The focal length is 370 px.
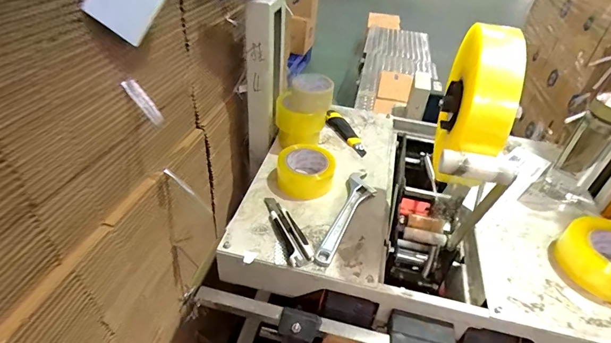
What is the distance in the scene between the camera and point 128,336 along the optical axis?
59.7 cm

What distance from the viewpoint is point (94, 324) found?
1.663ft

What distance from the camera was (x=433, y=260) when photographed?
711 millimetres

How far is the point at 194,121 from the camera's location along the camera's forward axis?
0.694m

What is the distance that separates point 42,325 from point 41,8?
13.75 inches

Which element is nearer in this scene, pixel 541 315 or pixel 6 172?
pixel 6 172

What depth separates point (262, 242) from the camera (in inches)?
24.89

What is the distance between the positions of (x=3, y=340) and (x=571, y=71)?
115.15 inches

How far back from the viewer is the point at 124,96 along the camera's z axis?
20.01 inches

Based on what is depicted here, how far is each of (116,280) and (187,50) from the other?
0.382 meters

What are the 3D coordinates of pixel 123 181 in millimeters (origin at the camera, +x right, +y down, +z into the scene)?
(-262, 14, 532)

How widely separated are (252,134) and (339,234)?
14.07 inches

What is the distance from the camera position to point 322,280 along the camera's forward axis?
597 millimetres

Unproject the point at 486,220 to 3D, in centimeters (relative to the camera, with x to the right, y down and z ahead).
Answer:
(34.9, 9.4, 70.9)

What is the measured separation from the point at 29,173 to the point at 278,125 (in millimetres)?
504

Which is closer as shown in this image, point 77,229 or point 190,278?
point 77,229

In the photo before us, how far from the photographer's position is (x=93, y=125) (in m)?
0.467

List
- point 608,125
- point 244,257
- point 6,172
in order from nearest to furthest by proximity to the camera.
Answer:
point 6,172 < point 244,257 < point 608,125

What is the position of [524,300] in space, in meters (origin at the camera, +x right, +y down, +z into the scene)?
(0.340, 0.201, 0.574)

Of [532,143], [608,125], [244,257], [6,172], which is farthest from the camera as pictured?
[532,143]

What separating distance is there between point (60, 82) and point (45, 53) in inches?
1.27

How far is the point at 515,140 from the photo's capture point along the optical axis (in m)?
0.937

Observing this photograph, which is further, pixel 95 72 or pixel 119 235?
pixel 119 235
